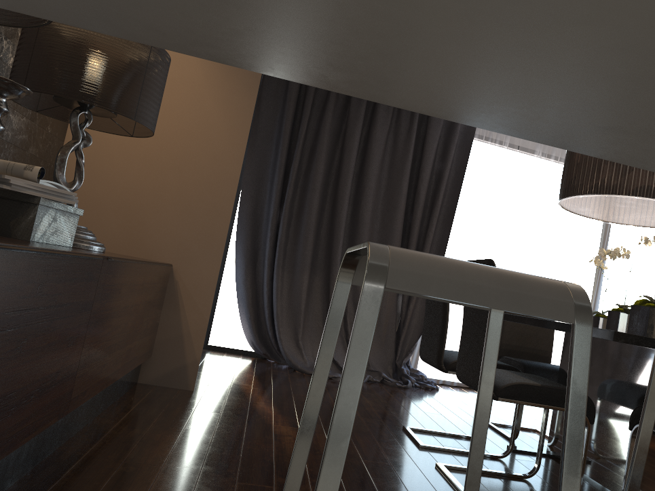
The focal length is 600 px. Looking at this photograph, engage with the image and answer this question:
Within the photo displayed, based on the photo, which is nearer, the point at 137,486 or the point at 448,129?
the point at 137,486

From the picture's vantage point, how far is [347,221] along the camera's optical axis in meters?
5.39

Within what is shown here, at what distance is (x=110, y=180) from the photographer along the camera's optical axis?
3.53 meters

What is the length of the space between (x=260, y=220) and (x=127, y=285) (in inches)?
111

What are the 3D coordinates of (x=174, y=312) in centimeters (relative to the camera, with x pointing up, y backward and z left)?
(-38, -353, 86)

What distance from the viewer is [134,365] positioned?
3.06 metres

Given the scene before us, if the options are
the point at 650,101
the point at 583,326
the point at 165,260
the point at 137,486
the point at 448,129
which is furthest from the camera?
the point at 448,129

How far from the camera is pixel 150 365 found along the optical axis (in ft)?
11.5

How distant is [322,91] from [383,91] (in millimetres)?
4831

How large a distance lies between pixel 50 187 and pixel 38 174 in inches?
3.1

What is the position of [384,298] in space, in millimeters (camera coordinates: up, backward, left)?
(-477, -5395, -518)

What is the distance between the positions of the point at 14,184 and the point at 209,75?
1722mm

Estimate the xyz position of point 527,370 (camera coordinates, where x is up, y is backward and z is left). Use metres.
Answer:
(-0.77, -3.57, -1.22)

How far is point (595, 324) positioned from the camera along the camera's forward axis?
317 centimetres

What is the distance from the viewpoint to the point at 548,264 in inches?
233

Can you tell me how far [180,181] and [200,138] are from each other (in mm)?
280

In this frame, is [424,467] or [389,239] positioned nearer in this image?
[424,467]

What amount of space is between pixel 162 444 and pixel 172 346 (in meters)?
1.13

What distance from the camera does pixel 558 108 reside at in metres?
0.62

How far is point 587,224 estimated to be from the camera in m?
5.95

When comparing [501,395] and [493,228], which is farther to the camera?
[493,228]

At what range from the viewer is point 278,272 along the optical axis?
16.8ft

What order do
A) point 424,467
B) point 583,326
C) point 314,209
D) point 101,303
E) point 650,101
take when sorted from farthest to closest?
1. point 314,209
2. point 424,467
3. point 101,303
4. point 583,326
5. point 650,101
